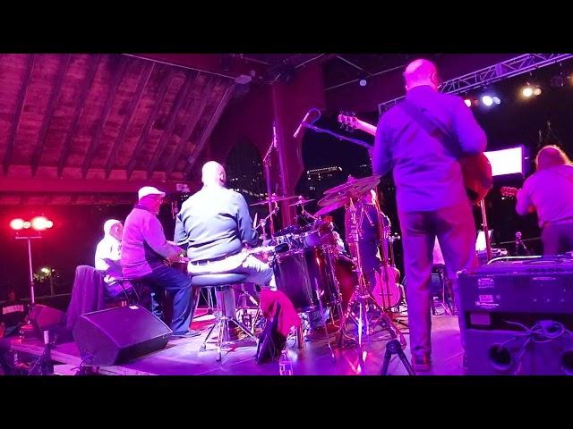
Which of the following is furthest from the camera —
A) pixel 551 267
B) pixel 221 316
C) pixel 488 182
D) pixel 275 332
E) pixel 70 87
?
pixel 70 87

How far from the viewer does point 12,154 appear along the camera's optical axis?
856 cm

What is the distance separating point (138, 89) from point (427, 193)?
24.7 feet

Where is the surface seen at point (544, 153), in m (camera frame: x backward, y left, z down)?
(-4.20, -2.37, -0.56)

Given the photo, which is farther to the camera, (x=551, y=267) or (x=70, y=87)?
(x=70, y=87)

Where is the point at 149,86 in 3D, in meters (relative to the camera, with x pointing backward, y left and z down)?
(-8.91, 2.68, -2.50)

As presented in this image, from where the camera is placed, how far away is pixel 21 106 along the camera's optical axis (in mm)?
8023

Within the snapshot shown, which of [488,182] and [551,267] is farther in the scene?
[488,182]

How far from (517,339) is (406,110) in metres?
1.35

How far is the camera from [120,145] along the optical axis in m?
9.50

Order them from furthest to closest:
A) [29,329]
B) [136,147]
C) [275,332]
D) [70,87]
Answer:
[136,147] > [70,87] > [29,329] > [275,332]

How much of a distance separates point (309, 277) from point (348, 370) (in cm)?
114

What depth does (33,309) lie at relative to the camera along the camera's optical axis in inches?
227

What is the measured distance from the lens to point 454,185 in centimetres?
255

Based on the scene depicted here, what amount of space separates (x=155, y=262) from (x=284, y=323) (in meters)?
2.01

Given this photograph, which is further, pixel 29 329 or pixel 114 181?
pixel 114 181

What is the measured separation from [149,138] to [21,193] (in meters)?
2.67

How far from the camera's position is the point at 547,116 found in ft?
27.7

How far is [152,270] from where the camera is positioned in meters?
4.80

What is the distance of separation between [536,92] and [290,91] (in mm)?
4502

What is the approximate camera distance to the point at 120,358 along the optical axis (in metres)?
3.68

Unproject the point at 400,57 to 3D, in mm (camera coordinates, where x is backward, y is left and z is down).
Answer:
(-9320, -2323, -3198)

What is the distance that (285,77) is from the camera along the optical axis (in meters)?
9.00
